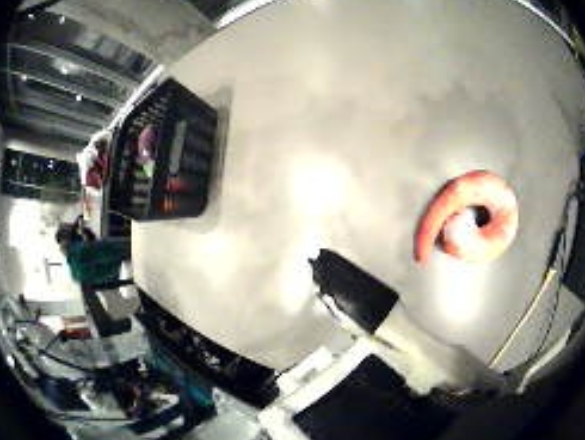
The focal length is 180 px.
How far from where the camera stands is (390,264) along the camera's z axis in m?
0.227

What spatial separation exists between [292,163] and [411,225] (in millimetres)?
203

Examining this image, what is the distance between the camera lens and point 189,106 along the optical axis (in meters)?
0.277

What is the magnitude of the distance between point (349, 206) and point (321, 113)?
0.525ft

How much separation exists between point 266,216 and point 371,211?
0.169 metres

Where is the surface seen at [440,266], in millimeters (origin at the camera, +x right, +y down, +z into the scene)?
(198, 70, 198)

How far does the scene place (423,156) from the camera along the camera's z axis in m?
0.202

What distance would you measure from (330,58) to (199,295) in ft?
1.902

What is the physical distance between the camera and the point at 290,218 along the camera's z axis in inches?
11.34

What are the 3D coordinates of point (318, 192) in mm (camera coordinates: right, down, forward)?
(40, -41, 267)

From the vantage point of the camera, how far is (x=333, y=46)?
0.241m

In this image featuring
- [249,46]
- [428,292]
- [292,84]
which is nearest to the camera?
[428,292]

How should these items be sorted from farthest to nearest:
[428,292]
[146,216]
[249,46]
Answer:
[249,46] → [146,216] → [428,292]

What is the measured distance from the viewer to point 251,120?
12.58 inches

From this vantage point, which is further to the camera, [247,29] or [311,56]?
[247,29]

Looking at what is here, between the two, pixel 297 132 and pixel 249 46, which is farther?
pixel 249 46

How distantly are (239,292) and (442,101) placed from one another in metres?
0.479

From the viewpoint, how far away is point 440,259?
0.650 ft

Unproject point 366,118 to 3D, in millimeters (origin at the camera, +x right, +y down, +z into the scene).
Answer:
(114, -150, 232)

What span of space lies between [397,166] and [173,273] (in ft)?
1.857

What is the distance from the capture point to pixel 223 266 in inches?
13.81

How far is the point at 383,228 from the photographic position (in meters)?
0.231

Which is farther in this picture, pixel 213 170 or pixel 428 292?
pixel 213 170
